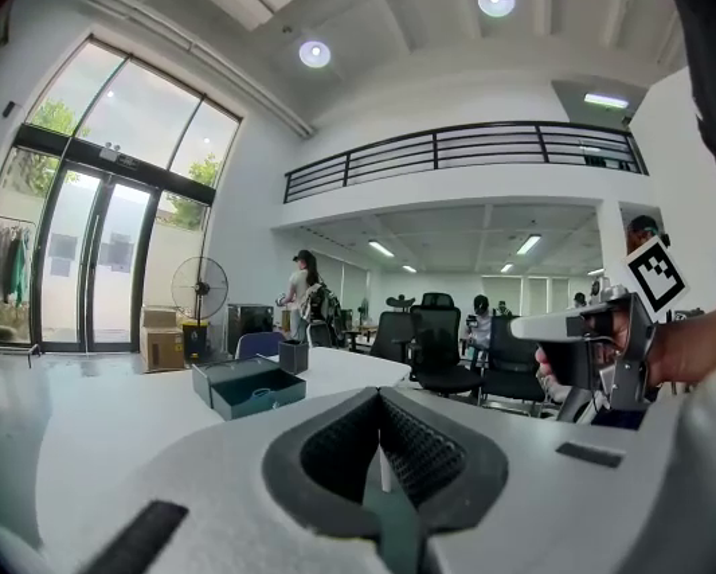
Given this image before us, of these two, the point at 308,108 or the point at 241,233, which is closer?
the point at 241,233

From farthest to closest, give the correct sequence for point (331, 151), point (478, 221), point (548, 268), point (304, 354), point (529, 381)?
point (548, 268) > point (331, 151) > point (478, 221) > point (529, 381) > point (304, 354)

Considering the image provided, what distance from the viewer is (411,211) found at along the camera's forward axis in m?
3.371

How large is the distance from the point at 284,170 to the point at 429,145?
324.7cm

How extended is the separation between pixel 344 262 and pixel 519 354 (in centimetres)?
570.9

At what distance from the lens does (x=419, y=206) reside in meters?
2.630

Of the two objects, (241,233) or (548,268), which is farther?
(548,268)

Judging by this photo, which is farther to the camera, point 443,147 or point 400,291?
point 400,291

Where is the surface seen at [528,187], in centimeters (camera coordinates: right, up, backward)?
(201.4, 121.0, -180.0)

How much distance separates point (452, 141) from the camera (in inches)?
98.13

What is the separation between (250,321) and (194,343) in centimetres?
90.1

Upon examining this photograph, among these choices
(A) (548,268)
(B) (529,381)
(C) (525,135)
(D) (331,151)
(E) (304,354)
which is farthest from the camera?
(A) (548,268)

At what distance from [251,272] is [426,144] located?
3845 millimetres

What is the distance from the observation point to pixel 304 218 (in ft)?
11.921

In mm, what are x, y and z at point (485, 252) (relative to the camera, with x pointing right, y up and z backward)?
(3376, 944, -4745)

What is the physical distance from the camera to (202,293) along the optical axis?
2388 millimetres

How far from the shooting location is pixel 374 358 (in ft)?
3.484

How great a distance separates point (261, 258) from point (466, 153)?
4096mm

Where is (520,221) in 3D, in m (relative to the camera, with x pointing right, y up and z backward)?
(2.889, 1.202, -2.891)

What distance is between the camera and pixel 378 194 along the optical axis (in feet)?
9.381

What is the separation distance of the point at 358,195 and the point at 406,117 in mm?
1788

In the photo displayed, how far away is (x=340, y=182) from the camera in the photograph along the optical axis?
11.694ft

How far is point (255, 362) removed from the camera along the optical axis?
647mm
